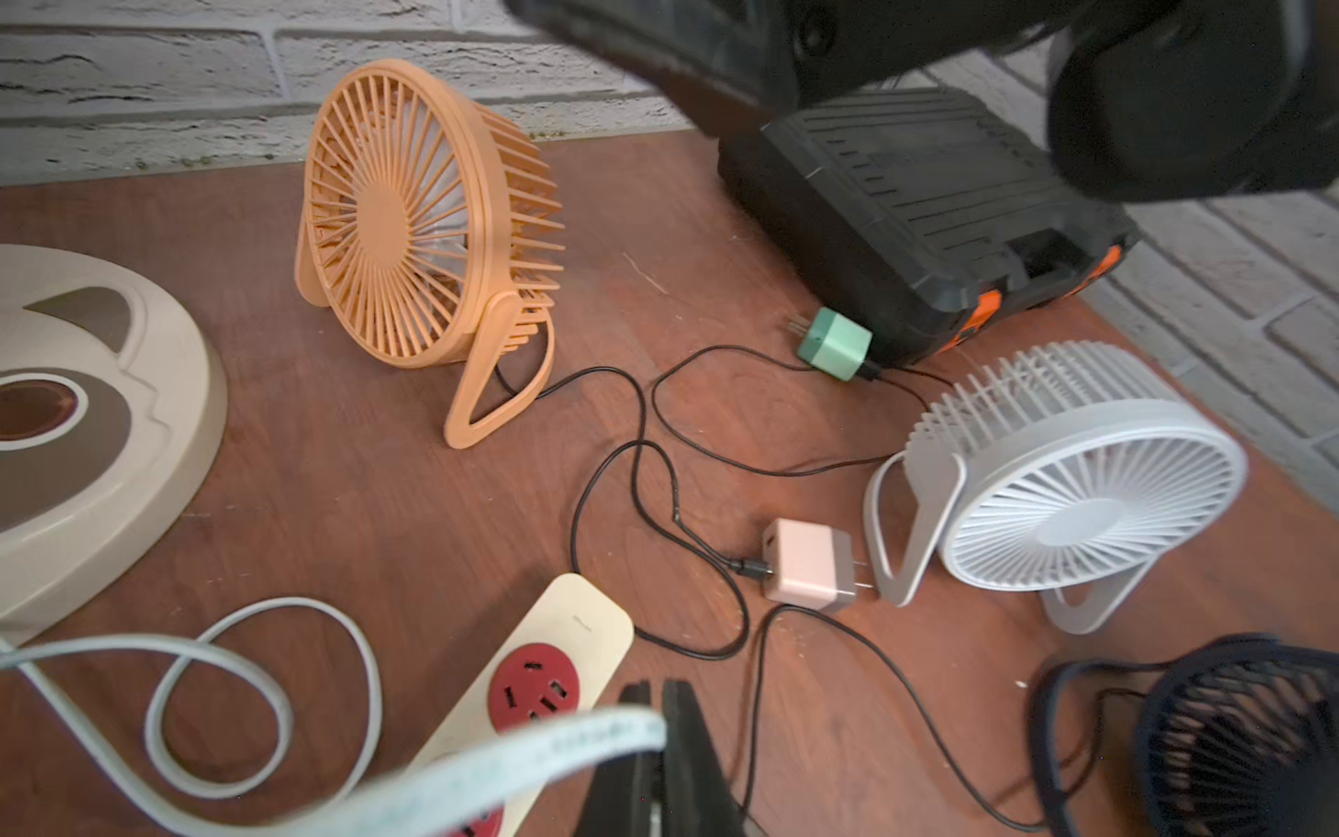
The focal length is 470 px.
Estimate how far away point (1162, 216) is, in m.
0.49
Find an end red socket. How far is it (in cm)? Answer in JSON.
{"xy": [532, 685], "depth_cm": 18.7}
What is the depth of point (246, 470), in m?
0.24
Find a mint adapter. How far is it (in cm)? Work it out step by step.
Position in the image: (832, 353)
Edges: (807, 330), (864, 359)
Apparent size = sqrt((864 - 807)^2 + (359 - 330)^2) = 64 px
Actual size ≈ 4.7 cm
Distance from the camera = focal length * actual size / apparent size = 470 * 4.7 / 64 = 34.5 cm
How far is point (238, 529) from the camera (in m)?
0.22
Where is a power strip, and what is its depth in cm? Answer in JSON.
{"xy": [581, 623], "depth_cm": 20.5}
